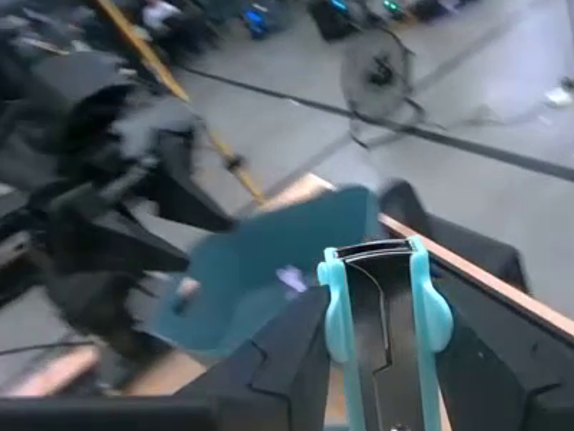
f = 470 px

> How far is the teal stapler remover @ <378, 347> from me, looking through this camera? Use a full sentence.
The z-distance from the camera to the teal stapler remover @ <378, 347> is 9.7 centimeters.
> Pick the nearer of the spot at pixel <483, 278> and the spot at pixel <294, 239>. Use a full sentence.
In the comparison between the spot at pixel <483, 278> and the spot at pixel <294, 239>, the closer to the camera is the spot at pixel <483, 278>.
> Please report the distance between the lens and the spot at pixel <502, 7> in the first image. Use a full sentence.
The z-distance from the camera to the spot at pixel <502, 7> in the first image is 343.3 centimeters.
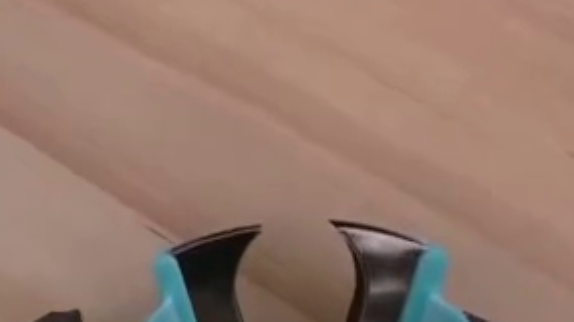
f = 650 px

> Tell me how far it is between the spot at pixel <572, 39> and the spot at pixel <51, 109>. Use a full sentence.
The distance from the spot at pixel <572, 39> to the spot at pixel <51, 109> is 9.9 centimeters.
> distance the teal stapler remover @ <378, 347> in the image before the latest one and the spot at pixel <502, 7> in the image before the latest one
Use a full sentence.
Going straight from the teal stapler remover @ <378, 347> in the image before the latest one to the spot at pixel <502, 7> in the image before the latest one covers 407.3 centimeters.
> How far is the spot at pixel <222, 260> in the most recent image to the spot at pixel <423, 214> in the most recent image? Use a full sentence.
As the crow flies, the spot at pixel <222, 260> in the most recent image to the spot at pixel <423, 214> in the most recent image is 4.3 centimeters.
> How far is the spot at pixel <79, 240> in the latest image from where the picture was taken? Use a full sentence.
The distance between the lens and the spot at pixel <79, 240> in the latest image is 11.8 centimeters.
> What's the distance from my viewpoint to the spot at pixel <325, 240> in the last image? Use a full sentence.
The distance from the camera to the spot at pixel <325, 240> in the last image is 12.1 centimeters.
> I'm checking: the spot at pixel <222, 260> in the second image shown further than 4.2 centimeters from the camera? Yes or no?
Yes
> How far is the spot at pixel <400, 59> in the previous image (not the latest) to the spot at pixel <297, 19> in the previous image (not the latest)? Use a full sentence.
Between the spot at pixel <400, 59> in the previous image (not the latest) and the spot at pixel <297, 19> in the previous image (not the latest), the distance is 400.8 centimeters.
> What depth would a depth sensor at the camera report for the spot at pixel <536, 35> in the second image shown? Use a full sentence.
The spot at pixel <536, 35> in the second image shown appears at a camera distance of 13.2 centimeters.
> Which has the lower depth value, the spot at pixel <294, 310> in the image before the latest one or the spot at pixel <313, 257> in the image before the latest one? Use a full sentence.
Between the spot at pixel <294, 310> in the image before the latest one and the spot at pixel <313, 257> in the image before the latest one, the one closer to the camera is the spot at pixel <294, 310> in the image before the latest one.
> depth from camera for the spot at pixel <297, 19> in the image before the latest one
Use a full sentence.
Along the camera's viewing axis, the spot at pixel <297, 19> in the image before the latest one is 620.9 centimeters out.
